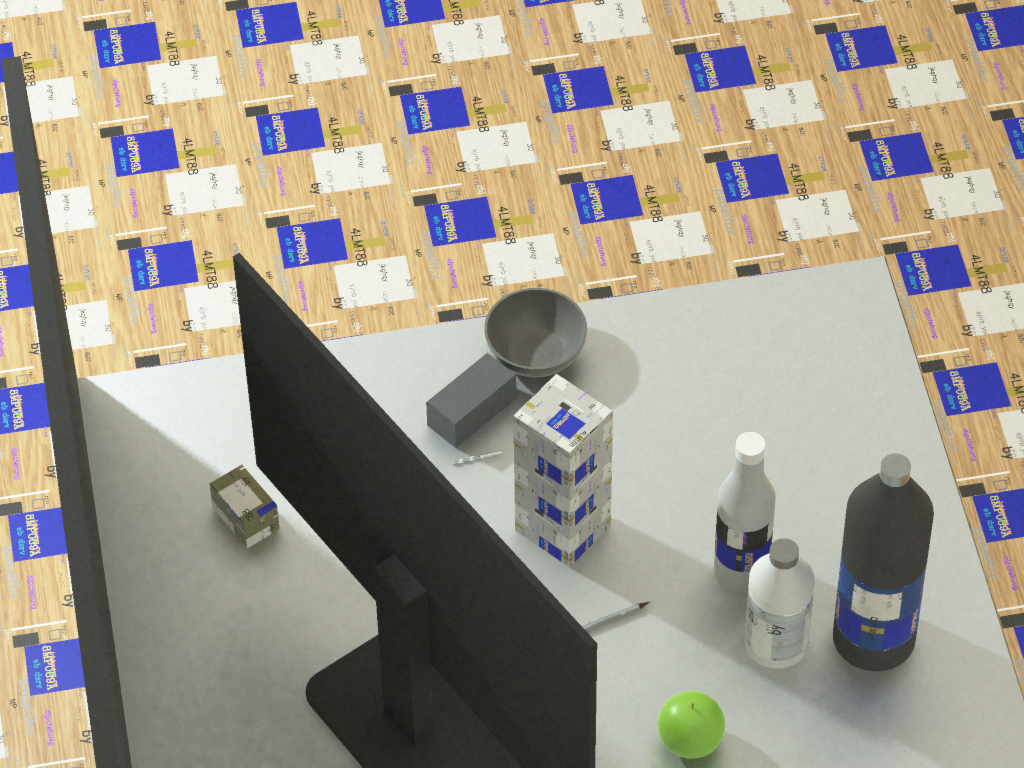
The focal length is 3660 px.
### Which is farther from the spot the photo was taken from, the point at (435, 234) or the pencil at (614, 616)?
the point at (435, 234)

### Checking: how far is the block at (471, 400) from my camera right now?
401cm

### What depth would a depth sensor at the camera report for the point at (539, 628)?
337cm

